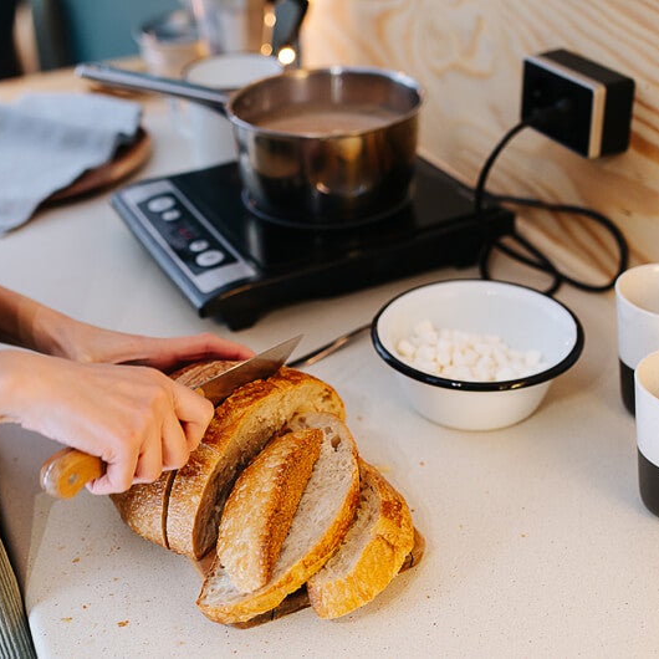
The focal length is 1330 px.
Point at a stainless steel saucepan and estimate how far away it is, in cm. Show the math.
Location: (310, 138)
Opposite edges: (76, 71), (412, 163)
Span in the image = sqrt((412 - 76)^2 + (163 - 71)^2) = 348 px
Actual span ≈ 32.7 cm
Distance from the camera = focal length * actual span / span in the image = 1330 * 32.7 / 348 = 125.0 cm
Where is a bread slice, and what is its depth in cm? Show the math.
Location: (302, 532)
Opposite edges: (233, 622), (352, 435)
Span in the image = sqrt((352 - 233)^2 + (622 - 435)^2) = 222 px
Actual span ≈ 15.3 cm
Distance from the camera = focal length * actual span / span in the image = 1330 * 15.3 / 222 = 91.7 cm
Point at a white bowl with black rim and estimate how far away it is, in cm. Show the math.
Location: (478, 320)
Opposite edges: (373, 345), (582, 350)
Span in the image = sqrt((582 - 373)^2 + (350 - 345)^2) = 209 px
Actual span ≈ 17.1 cm
Distance from the camera = focal length * actual span / span in the image = 1330 * 17.1 / 209 = 108.8 cm
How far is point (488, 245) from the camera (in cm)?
127.8
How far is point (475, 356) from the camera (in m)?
1.081
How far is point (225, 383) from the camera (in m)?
0.991
